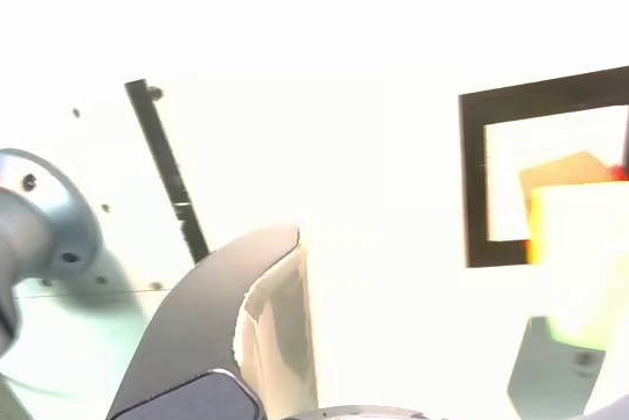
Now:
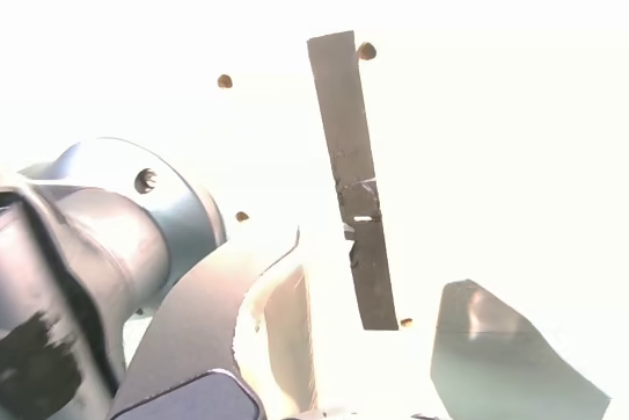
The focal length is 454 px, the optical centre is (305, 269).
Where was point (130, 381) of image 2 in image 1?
on the gripper
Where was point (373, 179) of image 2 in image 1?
[183, 176]
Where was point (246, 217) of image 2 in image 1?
[108, 207]
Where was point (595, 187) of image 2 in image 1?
[316, 176]
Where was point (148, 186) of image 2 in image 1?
[30, 186]
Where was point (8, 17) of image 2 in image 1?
out of view
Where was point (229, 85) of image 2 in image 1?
[78, 115]
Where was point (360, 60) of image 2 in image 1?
[154, 99]
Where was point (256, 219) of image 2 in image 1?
[115, 208]
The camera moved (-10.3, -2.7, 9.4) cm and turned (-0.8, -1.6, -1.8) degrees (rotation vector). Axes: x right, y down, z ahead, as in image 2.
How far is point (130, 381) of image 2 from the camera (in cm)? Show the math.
In image 1: it moves with the camera, so can't triangulate
Depth by eye ≈ 7.6 cm
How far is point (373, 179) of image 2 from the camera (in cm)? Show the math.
In image 1: (183, 176)
Lens distortion: small
With the camera's turn undone = (183, 176) rotated by (0.8, 1.6, 1.8) degrees = (199, 166)
Parallax in x = 199 - 373 = -174 px
Pixels from centre = 199 - 305 = -106 px
Depth = (focal length × move right - pixels from centre × move ahead) / parallax = (454 × (-10.3) - (-106) × 9.4) / (-174) = (-4676.2 - (-996.4)) / (-174) = -3679.8 / (-174) = 21.1 cm
